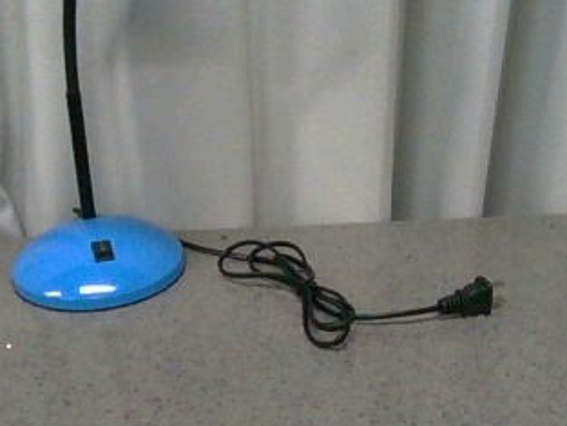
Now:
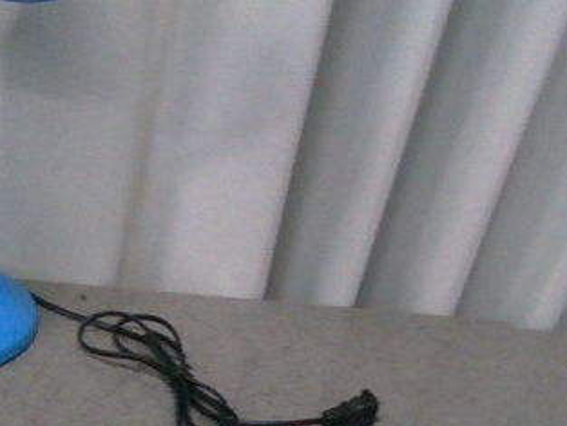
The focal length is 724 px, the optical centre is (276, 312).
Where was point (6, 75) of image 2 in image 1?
[131, 55]
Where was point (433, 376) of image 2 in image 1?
[561, 266]
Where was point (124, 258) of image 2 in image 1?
[257, 201]
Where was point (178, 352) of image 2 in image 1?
[304, 268]
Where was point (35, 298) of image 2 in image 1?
[182, 242]
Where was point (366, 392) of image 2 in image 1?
[479, 278]
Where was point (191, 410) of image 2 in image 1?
[314, 310]
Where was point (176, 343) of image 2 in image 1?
[303, 261]
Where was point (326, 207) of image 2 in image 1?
[438, 124]
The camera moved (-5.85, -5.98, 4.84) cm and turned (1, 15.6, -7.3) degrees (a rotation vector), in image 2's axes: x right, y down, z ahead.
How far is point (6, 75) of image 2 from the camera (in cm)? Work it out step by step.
Same point in image 1: (131, 55)
Lens distortion: small
Without the rotation = (131, 55) rotated by (-1, -15.6, 7.3) degrees = (-51, 15)
Shift in y = 15 - 75 = -60 px
Pixels from centre = 15 - 312 = -297 px
Depth = (focal length · move down - pixels from centre · move ahead) / shift = (724 · (-5.98) - (-297) · 4.84) / (-60) = (-4329.52 - (-1437.48)) / (-60) = -2892.04 / (-60) = 48.2 cm
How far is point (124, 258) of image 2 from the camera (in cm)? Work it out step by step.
Same point in image 1: (257, 201)
Lens distortion: small
Without the rotation = (257, 201) rotated by (-1, -15.6, 7.3) degrees = (69, 195)
Shift in y = 195 - 258 = -63 px
Pixels from centre = 195 - 312 = -117 px
Depth = (focal length · move down - pixels from centre · move ahead) / shift = (724 · (-5.98) - (-117) · 4.84) / (-63) = (-4329.52 - (-566.28)) / (-63) = -3763.24 / (-63) = 59.7 cm
